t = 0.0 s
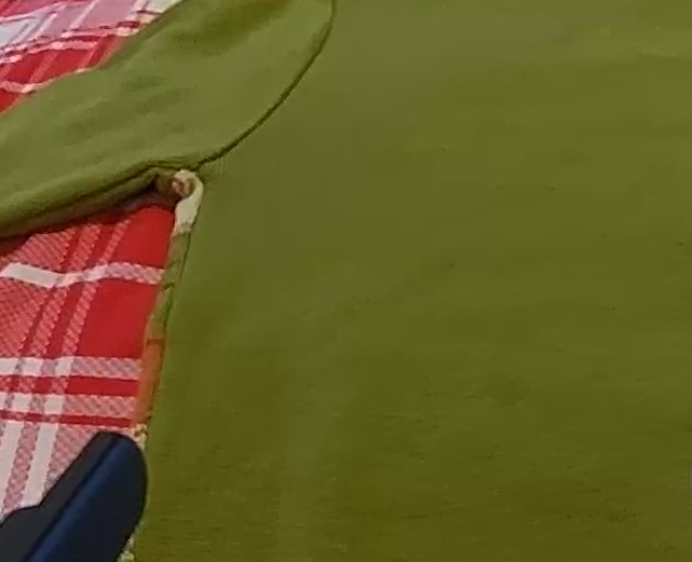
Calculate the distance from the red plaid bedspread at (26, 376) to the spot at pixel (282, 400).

~0.089 m.

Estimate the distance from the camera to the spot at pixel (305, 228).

~0.225 m.

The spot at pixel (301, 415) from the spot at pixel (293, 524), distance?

~0.032 m.

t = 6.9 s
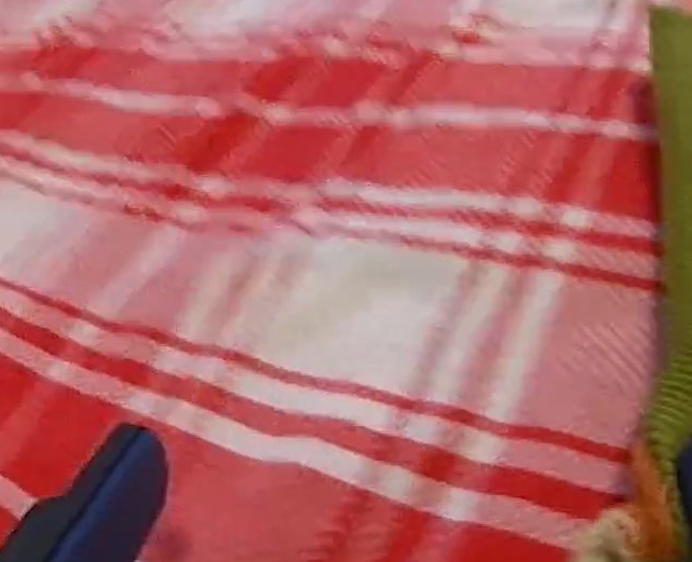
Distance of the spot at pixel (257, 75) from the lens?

~0.248 m.

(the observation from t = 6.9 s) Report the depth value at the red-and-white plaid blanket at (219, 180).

~0.209 m.

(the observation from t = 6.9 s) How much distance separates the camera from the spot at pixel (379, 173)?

~0.192 m.

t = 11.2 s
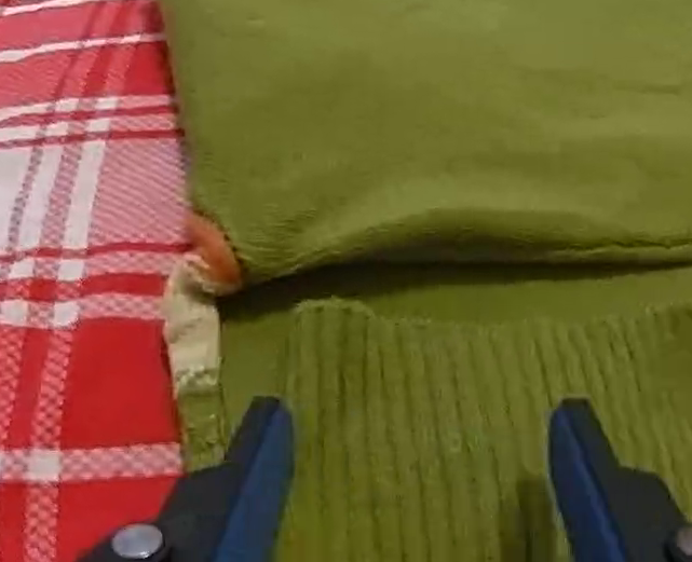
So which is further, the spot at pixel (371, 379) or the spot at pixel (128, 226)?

The spot at pixel (128, 226).

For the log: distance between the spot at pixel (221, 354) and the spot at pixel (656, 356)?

~0.111 m.

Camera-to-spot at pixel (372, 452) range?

~0.137 m.

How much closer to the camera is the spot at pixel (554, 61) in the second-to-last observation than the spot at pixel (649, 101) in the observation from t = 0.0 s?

0.047 m.

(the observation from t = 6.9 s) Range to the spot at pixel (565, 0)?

~0.233 m.

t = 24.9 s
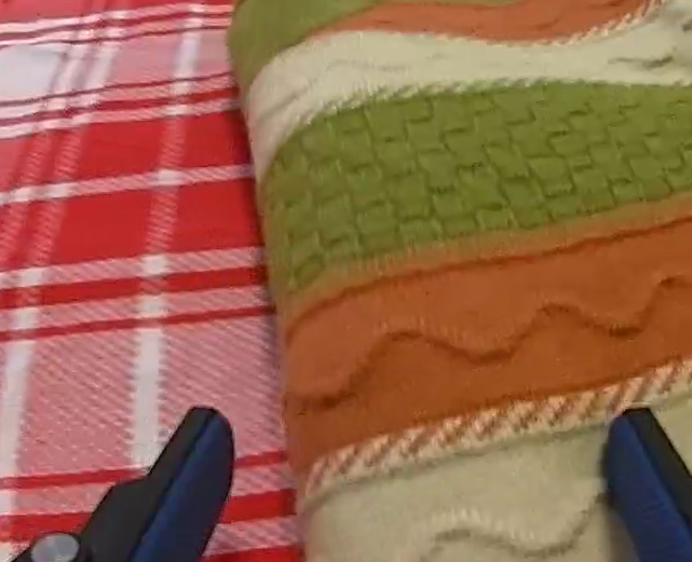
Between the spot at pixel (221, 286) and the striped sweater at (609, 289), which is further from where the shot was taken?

The spot at pixel (221, 286).

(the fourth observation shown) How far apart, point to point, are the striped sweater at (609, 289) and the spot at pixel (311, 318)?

~0.068 m.

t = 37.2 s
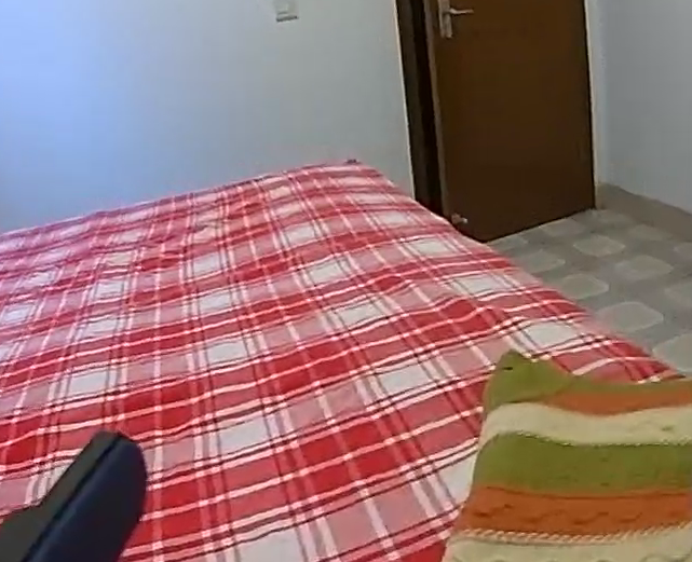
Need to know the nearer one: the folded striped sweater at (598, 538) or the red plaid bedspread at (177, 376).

The folded striped sweater.

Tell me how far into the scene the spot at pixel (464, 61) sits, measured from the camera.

~2.515 m.

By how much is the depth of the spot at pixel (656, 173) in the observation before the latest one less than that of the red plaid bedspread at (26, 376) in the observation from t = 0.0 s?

0.041 m.

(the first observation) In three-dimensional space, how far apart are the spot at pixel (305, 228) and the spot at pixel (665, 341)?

~0.124 m.

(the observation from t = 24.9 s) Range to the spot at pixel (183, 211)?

~0.213 m.

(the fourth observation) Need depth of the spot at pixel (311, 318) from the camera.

~0.148 m.

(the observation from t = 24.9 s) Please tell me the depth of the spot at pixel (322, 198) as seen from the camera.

~0.165 m.

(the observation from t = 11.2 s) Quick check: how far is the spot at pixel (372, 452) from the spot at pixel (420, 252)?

~0.060 m.

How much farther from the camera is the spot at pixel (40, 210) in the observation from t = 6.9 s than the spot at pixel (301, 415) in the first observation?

0.043 m.

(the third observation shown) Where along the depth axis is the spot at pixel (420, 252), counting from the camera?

~0.175 m.

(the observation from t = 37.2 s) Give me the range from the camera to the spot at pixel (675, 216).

~2.505 m.

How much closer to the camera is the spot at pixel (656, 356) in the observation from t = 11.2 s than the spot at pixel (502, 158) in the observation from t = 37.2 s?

2.549 m.

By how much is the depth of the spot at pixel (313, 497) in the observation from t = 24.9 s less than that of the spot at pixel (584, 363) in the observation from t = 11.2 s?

0.028 m.

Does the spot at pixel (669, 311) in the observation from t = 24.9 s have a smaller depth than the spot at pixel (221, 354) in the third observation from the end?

Yes.

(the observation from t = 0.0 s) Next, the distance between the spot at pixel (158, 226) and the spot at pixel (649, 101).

~0.207 m.

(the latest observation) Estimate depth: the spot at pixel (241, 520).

~0.478 m.

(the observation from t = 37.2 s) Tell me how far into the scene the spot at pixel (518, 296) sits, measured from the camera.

~0.776 m.

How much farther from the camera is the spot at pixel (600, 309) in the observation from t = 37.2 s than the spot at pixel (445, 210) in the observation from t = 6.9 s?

1.830 m.

